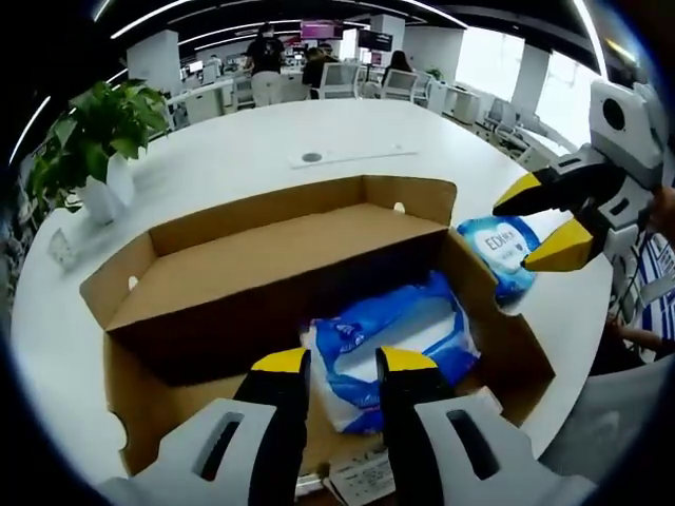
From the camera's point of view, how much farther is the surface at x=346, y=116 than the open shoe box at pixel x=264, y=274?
~48.9 centimeters.
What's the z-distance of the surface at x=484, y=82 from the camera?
~311.2 centimeters.
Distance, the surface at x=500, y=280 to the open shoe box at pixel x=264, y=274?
~22.2 centimeters.
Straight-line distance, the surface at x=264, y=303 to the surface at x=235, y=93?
~306.6 centimeters.
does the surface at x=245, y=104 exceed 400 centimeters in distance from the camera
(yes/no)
No.
